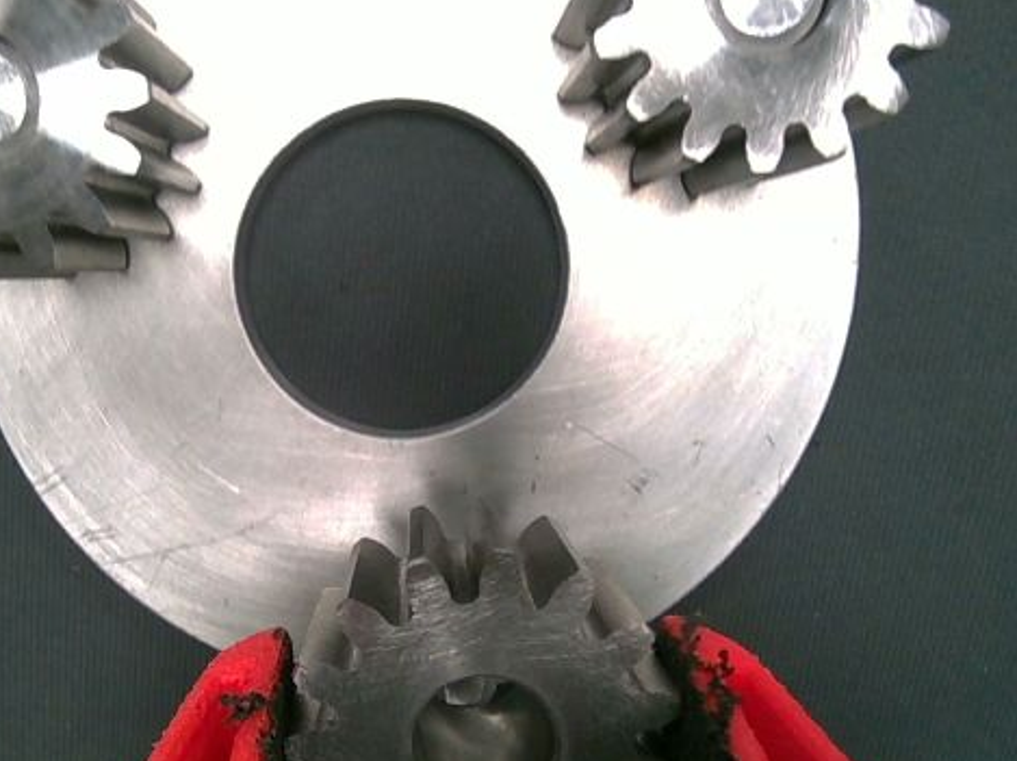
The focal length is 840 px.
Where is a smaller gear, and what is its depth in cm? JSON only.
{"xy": [488, 653], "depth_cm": 8.4}
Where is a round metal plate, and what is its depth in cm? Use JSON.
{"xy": [662, 421], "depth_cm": 13.0}
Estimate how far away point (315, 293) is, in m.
0.133
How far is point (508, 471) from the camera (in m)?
0.132
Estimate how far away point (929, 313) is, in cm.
13.2
